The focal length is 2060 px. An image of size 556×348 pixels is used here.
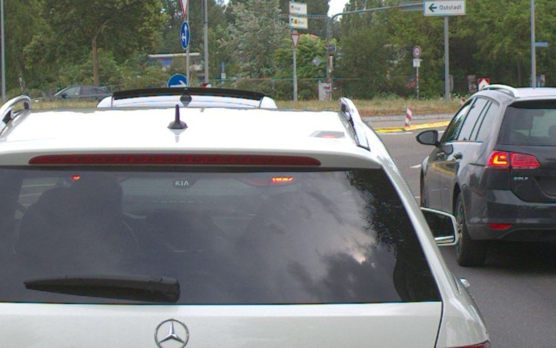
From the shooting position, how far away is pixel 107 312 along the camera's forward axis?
191 inches

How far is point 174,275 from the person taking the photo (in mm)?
4857

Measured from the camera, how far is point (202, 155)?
5.18 m

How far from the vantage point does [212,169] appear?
5.09 metres

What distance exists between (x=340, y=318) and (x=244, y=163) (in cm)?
53

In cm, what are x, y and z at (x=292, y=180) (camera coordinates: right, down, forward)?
(4, 1, 514)

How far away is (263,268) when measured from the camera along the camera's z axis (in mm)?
5797

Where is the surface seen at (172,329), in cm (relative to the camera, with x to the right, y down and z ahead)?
(-25, 36, 486)

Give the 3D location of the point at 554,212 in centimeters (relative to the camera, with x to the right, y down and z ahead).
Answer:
(212, 29, 1584)

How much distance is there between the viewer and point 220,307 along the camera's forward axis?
4.85m

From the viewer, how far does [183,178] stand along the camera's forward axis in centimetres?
510

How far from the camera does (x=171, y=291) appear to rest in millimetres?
4863

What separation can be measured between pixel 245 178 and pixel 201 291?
0.39m

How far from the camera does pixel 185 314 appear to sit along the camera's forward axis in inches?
192
